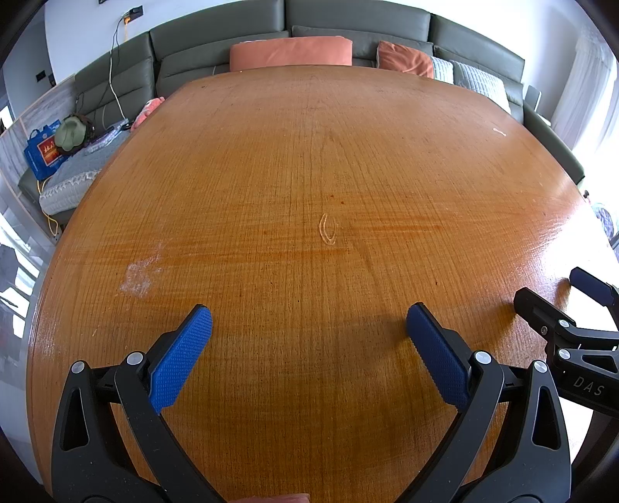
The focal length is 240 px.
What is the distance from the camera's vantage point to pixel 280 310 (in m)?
0.115

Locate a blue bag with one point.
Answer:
[43, 153]

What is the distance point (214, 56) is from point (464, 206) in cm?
127.1

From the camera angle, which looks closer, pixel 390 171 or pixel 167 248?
pixel 167 248

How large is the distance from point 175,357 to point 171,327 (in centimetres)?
4.1

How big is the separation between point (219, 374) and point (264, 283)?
5.3cm

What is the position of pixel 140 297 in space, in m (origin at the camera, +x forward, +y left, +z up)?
(0.115, 0.103, -0.029)

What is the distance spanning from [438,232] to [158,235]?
0.626 feet

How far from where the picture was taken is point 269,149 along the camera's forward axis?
19.5 centimetres

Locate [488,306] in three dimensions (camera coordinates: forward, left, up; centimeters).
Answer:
(11.4, -10.9, -3.6)

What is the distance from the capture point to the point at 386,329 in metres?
0.110

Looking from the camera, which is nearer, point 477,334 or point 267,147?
point 477,334

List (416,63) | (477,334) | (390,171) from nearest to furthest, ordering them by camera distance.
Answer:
(477,334), (390,171), (416,63)

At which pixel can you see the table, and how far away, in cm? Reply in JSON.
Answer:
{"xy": [310, 194], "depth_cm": 16.2}

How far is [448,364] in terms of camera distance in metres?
0.068

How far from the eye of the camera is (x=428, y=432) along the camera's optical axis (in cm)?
7.7

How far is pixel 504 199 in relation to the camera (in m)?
0.171

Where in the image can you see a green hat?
[70, 134]

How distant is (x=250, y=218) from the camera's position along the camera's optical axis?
149 millimetres

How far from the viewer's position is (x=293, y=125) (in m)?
0.222
